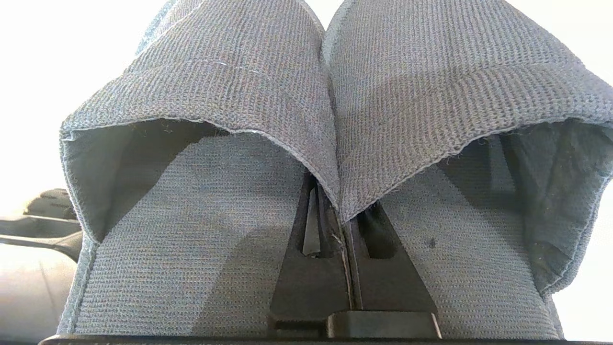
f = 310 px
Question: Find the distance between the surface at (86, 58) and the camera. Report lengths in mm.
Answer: 499 mm from the camera.

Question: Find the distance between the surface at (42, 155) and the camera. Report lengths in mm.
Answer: 514 mm from the camera.

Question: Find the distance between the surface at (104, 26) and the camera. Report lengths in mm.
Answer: 495 mm from the camera.

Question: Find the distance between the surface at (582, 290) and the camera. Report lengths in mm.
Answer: 588 mm from the camera.

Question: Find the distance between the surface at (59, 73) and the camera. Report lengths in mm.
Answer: 500 mm from the camera.

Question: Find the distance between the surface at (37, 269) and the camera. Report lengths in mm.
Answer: 286 mm from the camera.

